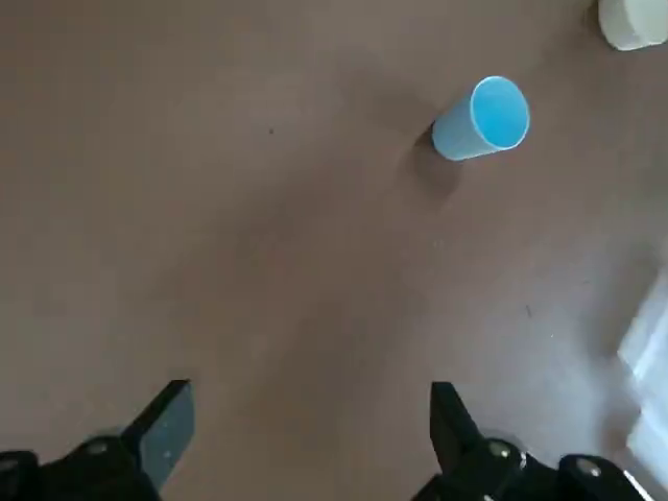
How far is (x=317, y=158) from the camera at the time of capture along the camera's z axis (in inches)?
16.76

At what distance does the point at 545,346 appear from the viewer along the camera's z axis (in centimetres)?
54.8

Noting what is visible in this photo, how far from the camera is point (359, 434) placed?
439 mm

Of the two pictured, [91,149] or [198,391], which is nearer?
[91,149]

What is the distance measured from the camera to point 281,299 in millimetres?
409

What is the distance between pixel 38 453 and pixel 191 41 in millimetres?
383

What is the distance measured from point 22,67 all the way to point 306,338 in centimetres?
34.1

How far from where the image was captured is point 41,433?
32.9cm

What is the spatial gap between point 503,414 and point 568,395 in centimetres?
12.0

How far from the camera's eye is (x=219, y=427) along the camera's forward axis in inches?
15.10

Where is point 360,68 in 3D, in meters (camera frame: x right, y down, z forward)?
(0.027, -0.208, 0.446)

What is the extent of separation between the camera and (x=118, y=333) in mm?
352

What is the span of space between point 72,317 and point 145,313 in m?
0.056

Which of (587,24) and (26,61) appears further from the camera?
(587,24)

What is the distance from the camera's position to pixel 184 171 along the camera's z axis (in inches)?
14.75

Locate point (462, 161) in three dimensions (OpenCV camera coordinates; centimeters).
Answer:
(15.7, -11.7, 49.9)

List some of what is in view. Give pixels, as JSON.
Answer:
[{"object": "cup", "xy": [481, 117]}]

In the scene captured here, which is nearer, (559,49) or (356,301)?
(356,301)
